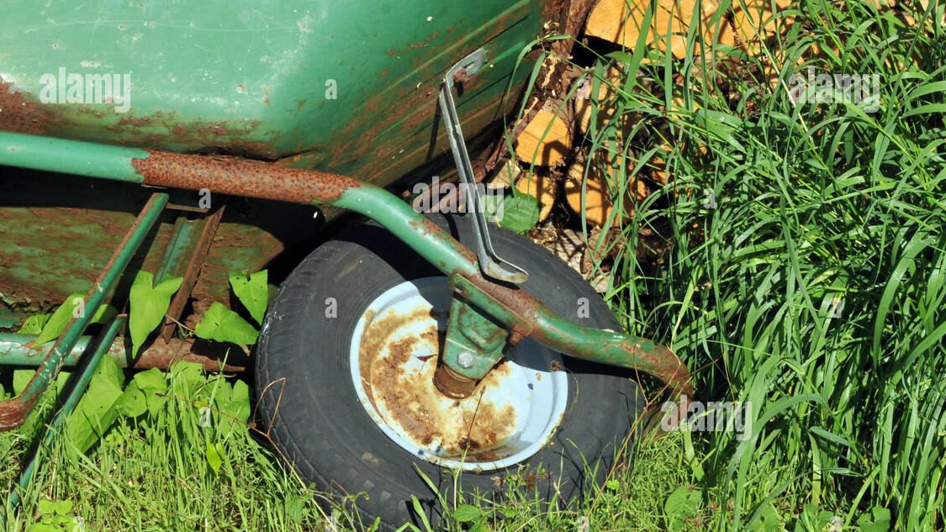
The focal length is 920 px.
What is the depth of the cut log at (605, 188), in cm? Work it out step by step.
Endpoints: (569, 166), (633, 212)
True span ≈ 20.5 cm
Apparent span = √((633 - 569)² + (212 - 166)²) = 79 px
Distance from the camera = focal length × true span / apparent span = 920 × 20.5 / 79 = 238.7 cm
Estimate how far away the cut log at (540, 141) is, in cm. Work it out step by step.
Endpoints: (543, 109), (543, 166)
True span ≈ 14.8 cm
Apparent span = 166 - 109 = 57 px
Distance from the camera = focal length × true span / apparent span = 920 × 14.8 / 57 = 238.9 cm
